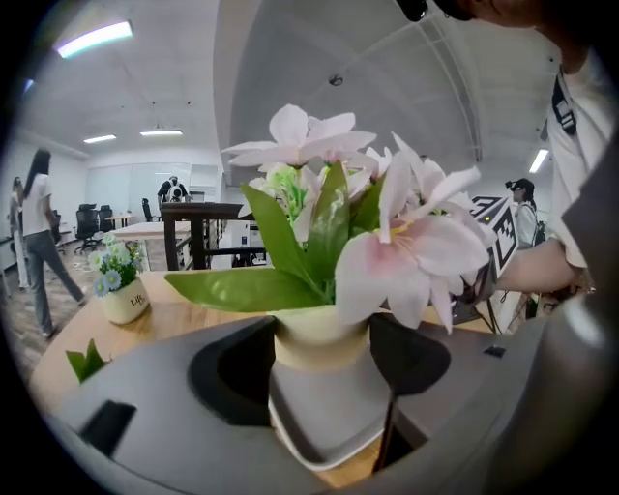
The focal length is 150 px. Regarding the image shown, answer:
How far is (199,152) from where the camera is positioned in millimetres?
3202

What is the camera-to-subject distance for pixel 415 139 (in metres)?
3.028

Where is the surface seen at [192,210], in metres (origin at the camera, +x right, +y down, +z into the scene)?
(-0.567, -0.156, 0.539)

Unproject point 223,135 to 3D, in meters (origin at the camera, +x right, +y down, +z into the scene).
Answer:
(-1.421, -1.659, 1.693)

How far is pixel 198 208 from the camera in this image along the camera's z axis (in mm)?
551

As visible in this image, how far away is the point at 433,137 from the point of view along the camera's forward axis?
8.752 feet

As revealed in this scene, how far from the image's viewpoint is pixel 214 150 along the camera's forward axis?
11.000ft

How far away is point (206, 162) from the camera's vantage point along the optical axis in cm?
351.2

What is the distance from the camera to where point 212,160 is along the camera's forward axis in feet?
11.631

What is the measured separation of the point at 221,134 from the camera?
165.1cm

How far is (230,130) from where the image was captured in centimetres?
163.4

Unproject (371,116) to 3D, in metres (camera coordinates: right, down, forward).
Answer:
(1.244, -2.923, 2.575)
